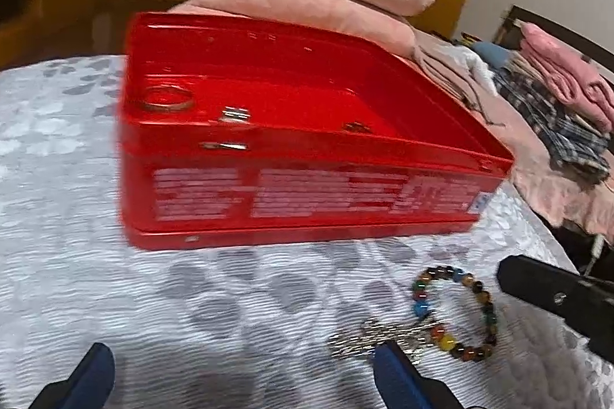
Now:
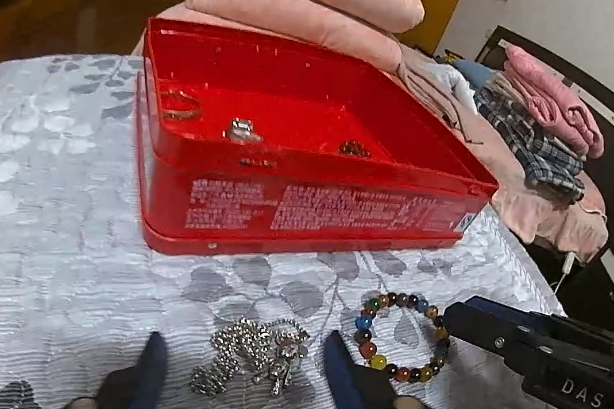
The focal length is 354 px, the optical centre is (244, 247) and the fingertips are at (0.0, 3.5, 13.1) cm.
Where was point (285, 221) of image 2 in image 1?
[268, 208]
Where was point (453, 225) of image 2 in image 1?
[467, 206]
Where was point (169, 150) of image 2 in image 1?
[130, 139]
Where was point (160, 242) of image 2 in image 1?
[138, 238]
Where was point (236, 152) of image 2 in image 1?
[199, 135]
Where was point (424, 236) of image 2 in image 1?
[435, 219]
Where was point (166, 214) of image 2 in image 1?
[138, 208]
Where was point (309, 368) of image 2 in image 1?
[295, 370]
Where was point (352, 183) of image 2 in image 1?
[345, 163]
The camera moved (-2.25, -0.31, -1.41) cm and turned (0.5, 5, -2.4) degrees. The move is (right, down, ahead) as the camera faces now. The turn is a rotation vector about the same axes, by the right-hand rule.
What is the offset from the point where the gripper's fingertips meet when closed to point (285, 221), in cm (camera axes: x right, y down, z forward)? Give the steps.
Same point in image 1: (268, 208)
Lens distortion: small
Corrected for the turn = (268, 208) rotated by (-0.5, -5, 2.4) degrees = (239, 212)
Shift in x = 239 - 285 = -46 px
Pixels from centre = 239 - 244 = -5 px
Depth = (focal length * move right - pixels from centre * move ahead) / shift = (354 * (-2.25) - (-5) * (-1.41)) / (-46) = (-796.5 - 7.05) / (-46) = -803.55 / (-46) = 17.5 cm
Right of the camera = (x - centre x) * depth / focal length = (285 - 244) * 17.5 / 354 = 2.0 cm
Down from the camera = (y - centre y) * depth / focal length = (221 - 247) * 17.5 / 354 = -1.3 cm
From the fingertips = (right, down, depth) - fingertips = (2.0, -1.3, 17.5) - (0.0, 3.5, 13.1) = (2.0, -4.8, 4.4) cm
If I closed now, would that point be between the fingertips? no
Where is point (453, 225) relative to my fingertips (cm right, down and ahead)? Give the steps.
Same point in image 1: (467, 206)
Lens distortion: too large to triangulate
Depth ~ 22.7 cm
Right of the camera ~ 15.3 cm
Down from the camera ~ -1.6 cm
From the fingertips = (right, down, depth) - fingertips = (15.3, -1.6, 22.7) - (0.0, 3.5, 13.1) = (15.3, -5.1, 9.6) cm
If I closed now, would that point be between the fingertips? no
